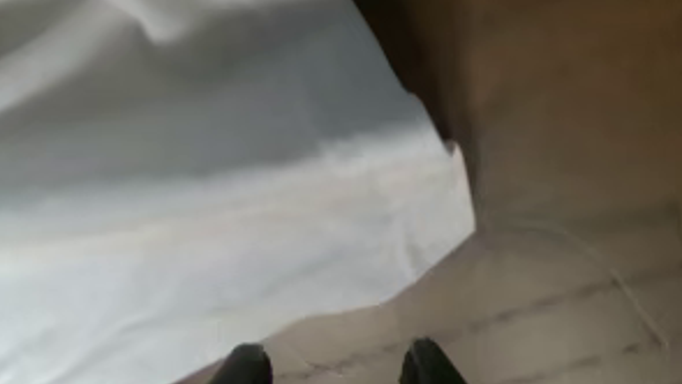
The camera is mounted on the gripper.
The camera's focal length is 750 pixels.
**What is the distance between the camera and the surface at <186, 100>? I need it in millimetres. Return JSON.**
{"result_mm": 160}

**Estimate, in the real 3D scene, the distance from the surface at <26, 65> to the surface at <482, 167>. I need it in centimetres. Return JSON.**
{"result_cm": 10.4}

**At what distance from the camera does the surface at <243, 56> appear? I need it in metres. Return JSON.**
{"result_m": 0.163}

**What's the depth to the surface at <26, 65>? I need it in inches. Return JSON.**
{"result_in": 6.2}

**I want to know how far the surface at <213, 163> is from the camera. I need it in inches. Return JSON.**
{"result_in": 5.5}

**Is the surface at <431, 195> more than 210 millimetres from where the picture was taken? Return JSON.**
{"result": false}

